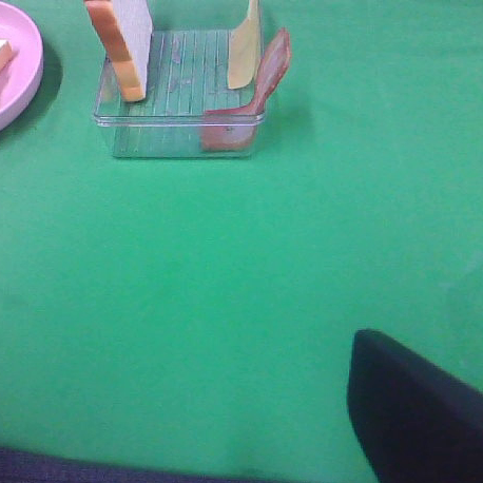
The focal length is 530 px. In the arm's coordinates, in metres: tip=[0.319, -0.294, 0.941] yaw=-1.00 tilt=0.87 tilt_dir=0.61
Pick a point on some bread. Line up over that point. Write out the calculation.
Bread: pixel (122, 21)
Where the gripper would land: (169, 464)
Offset right in the picture ≈ -0.035 m
Offset up in the picture ≈ 0.320 m
Picture right, in the arm's axes = (cos(yaw), sin(yaw)) = (cos(-1.00), sin(-1.00)) = (0.540, -0.841)
Picture up, in the arm's axes = (-sin(yaw), cos(yaw)) = (0.841, 0.540)
Move = offset right · picture right + offset up · picture up = -0.035 · (0.540, -0.841) + 0.320 · (0.841, 0.540) = (0.250, 0.202) m
New position = tip + move = (0.319, -0.294) + (0.250, 0.202) = (0.569, -0.092) m
Length of the move = √(0.250² + 0.202²) = 0.321 m
Lined up already (within 0.02 m)? 0.321 ≥ 0.02, so no
